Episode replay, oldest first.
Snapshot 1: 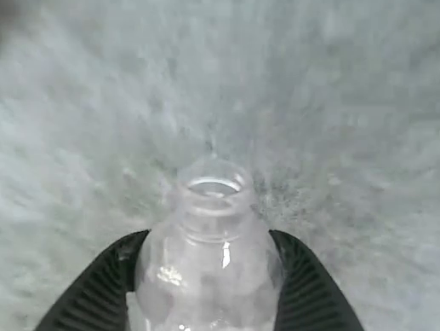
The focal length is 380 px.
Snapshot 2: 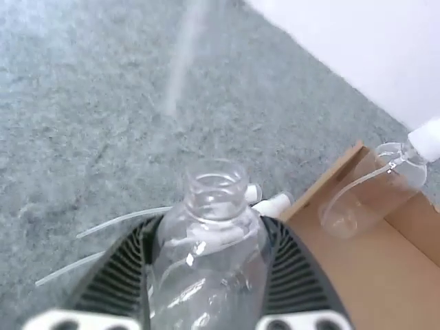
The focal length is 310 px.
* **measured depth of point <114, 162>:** 0.26 meters
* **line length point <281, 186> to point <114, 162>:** 0.15 meters
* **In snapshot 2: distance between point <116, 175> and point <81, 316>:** 0.19 meters
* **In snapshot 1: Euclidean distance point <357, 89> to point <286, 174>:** 0.04 meters
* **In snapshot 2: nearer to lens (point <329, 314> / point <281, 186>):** point <329, 314>
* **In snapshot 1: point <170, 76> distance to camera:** 0.15 meters
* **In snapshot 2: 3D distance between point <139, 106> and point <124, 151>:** 0.05 meters
